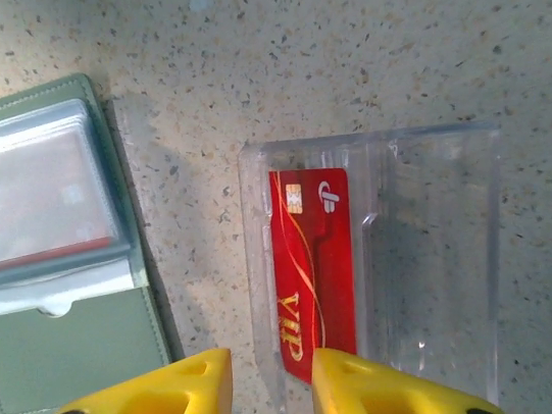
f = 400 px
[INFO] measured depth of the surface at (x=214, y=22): 6.8 in
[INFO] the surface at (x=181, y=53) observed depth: 6.9 in
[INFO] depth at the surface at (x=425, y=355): 7.0 in
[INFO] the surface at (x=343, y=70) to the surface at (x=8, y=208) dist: 6.5 in
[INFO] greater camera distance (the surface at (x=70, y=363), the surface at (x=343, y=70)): the surface at (x=70, y=363)
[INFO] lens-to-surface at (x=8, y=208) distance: 7.2 in
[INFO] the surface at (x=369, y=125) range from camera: 6.7 in
